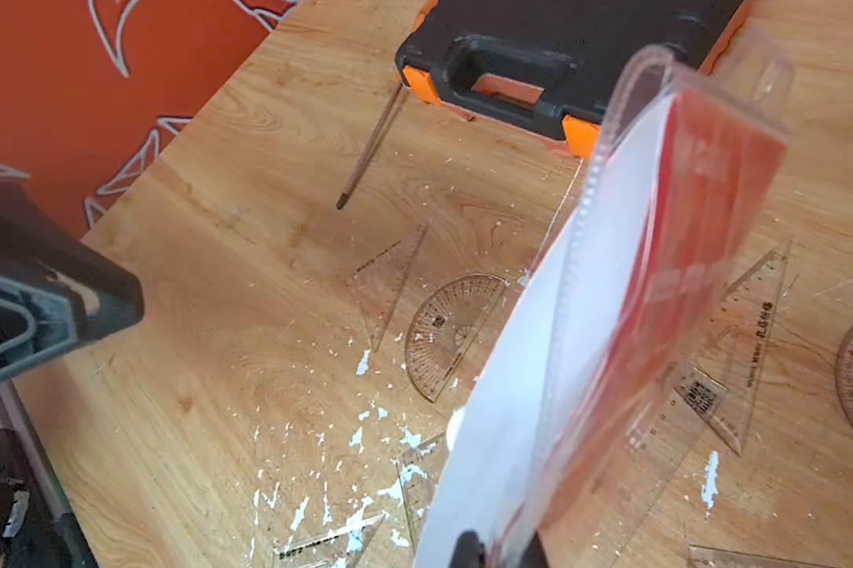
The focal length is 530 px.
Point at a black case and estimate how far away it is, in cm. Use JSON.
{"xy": [554, 5], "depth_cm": 45.4}
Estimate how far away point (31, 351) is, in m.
0.16
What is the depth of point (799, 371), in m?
0.30
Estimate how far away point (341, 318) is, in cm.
44.3
